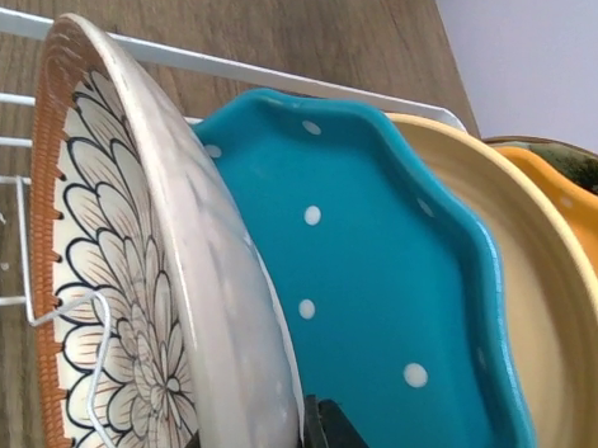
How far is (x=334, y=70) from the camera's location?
0.472 meters

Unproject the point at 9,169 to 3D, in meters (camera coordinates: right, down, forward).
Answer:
(-0.157, -0.030, 0.259)

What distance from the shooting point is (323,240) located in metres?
0.164

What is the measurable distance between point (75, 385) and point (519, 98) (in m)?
0.569

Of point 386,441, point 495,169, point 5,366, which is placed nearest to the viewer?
point 386,441

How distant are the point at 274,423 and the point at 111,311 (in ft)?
0.438

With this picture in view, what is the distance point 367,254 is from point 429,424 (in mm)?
51

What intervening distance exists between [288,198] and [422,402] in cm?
8.1

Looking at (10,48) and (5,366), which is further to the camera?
(10,48)

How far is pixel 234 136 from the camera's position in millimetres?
191

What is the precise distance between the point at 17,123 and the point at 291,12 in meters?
0.283

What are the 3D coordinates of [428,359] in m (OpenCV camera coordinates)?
(0.036, 0.038, 0.137)

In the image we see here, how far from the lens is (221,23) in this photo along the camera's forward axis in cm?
40.5

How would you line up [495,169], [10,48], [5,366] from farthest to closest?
[10,48] → [5,366] → [495,169]

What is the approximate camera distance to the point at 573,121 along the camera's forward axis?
54.2 centimetres

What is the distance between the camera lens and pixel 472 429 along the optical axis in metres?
0.128

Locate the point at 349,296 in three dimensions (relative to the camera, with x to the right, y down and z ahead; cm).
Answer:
(1.6, 2.3, 15.5)

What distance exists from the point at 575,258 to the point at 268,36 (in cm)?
34.9

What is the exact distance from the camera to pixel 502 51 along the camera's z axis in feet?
2.010

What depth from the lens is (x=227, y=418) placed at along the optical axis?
58 mm

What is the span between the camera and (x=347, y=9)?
526mm

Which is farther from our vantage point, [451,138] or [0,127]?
[0,127]

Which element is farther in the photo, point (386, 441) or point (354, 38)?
point (354, 38)
